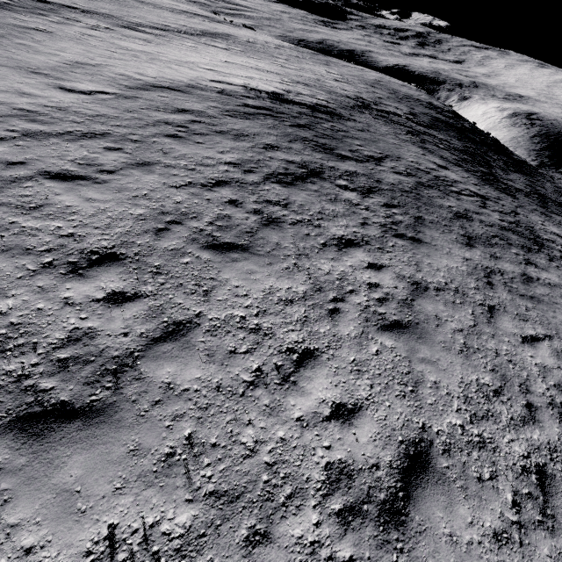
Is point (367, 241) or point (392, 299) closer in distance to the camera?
point (392, 299)

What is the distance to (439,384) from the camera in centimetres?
517

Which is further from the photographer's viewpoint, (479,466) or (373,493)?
(479,466)

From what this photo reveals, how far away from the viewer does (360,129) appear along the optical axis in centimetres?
1691

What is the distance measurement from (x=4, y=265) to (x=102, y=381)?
287 cm

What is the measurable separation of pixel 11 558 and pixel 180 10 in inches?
2222

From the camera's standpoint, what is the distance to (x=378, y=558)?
3.18 meters

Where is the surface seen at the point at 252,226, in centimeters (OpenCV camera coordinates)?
(-73, -137, 715)

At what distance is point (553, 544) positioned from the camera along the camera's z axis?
3.77m

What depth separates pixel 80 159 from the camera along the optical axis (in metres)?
7.46

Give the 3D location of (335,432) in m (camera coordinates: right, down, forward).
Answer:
(0.79, 2.18, 4.05)

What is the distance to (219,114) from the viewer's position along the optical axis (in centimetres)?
1235

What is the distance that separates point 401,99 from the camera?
2795 cm

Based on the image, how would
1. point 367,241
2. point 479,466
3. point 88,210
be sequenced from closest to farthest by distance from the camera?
point 479,466, point 88,210, point 367,241

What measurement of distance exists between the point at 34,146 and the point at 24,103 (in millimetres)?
3191

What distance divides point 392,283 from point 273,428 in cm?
465

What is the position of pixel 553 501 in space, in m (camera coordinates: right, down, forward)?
(4.07, 3.30, 4.20)

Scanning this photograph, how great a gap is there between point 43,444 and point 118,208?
4838 mm

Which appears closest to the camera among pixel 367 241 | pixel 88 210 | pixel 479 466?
pixel 479 466

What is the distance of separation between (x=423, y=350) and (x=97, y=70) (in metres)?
17.4

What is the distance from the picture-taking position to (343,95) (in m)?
22.1

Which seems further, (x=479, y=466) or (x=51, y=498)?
(x=479, y=466)

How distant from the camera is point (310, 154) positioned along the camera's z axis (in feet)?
38.6
